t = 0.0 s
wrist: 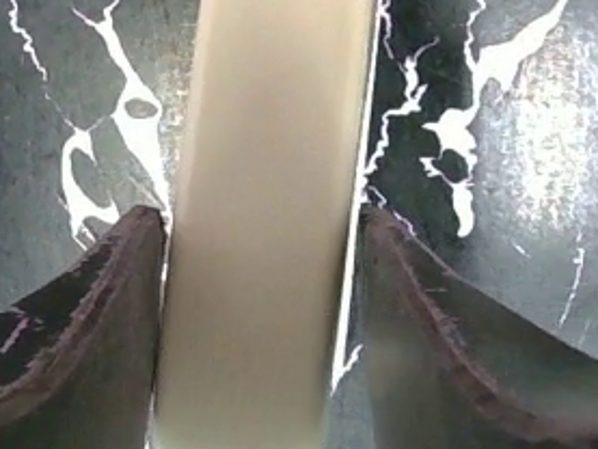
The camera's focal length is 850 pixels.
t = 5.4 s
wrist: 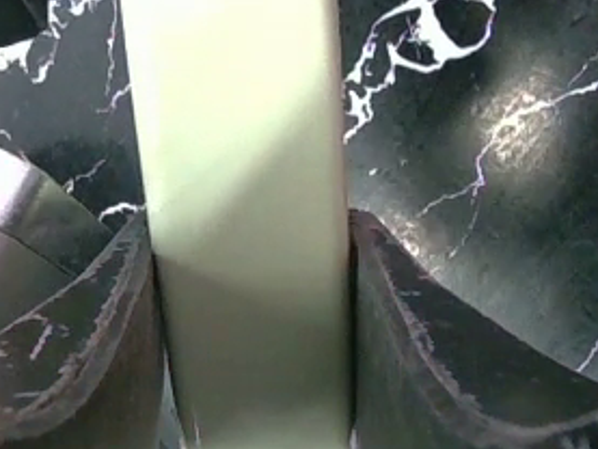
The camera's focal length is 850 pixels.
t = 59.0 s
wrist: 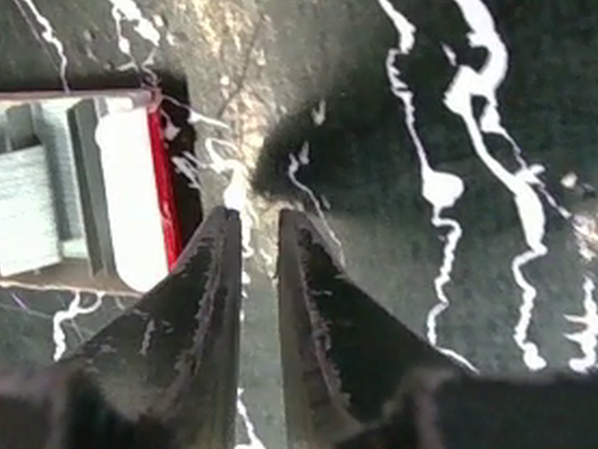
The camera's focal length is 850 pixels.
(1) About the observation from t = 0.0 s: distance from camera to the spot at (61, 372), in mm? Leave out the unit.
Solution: 81
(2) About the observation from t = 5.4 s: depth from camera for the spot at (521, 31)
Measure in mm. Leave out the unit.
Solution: 214
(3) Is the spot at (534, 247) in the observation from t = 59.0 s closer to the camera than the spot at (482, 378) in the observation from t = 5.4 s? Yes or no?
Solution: No.
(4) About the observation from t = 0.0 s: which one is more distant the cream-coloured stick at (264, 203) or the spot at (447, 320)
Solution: cream-coloured stick at (264, 203)
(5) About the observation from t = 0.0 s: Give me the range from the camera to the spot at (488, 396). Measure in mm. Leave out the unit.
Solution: 72
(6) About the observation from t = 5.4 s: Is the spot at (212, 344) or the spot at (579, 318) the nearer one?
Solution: spot at (212, 344)
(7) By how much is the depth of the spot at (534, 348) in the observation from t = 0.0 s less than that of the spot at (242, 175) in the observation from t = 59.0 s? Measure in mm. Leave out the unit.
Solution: 72
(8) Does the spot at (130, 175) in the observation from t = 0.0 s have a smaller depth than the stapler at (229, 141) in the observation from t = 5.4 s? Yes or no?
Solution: No.
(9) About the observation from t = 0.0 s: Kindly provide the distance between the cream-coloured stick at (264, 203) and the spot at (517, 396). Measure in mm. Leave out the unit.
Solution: 68
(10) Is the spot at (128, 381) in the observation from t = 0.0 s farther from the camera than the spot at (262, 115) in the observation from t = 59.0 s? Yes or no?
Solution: No.
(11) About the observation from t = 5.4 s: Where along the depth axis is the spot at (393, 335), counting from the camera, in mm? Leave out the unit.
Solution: 92
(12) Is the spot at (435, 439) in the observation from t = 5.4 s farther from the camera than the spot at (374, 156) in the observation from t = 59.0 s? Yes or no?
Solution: No.
